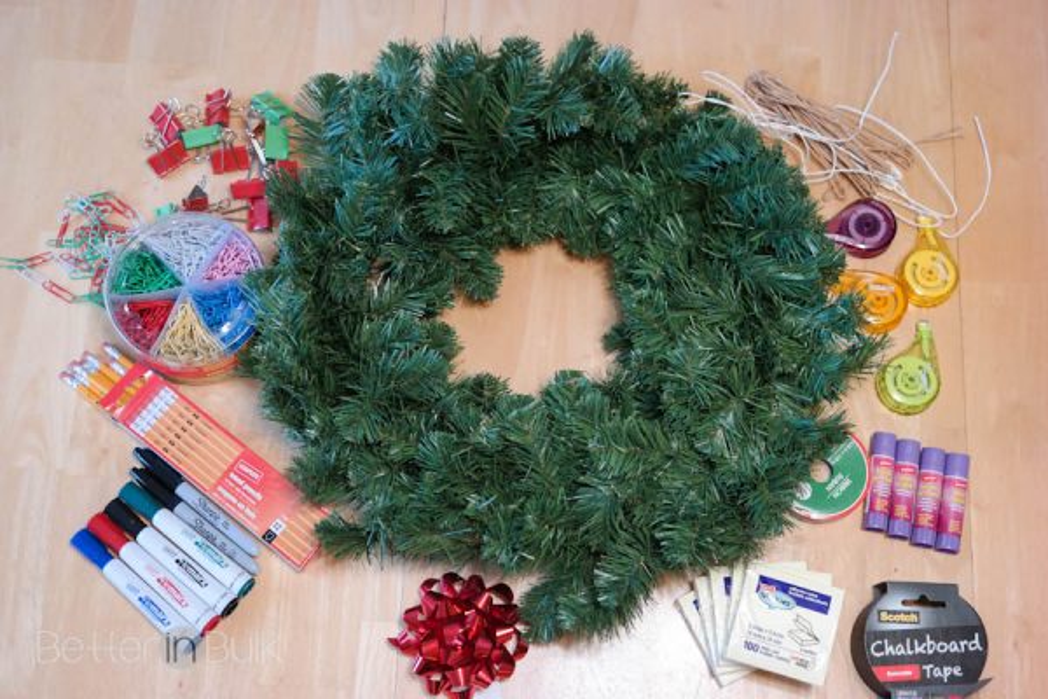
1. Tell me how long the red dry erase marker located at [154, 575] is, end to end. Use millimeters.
116 millimetres
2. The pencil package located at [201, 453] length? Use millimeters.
217 millimetres
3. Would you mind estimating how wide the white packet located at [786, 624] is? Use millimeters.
85 millimetres
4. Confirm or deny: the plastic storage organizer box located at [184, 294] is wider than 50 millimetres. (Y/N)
Y
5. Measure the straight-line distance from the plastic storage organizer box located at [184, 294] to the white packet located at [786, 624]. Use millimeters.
486 millimetres
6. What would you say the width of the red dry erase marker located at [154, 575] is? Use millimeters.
17 millimetres
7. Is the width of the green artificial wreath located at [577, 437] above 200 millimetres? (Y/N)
Y
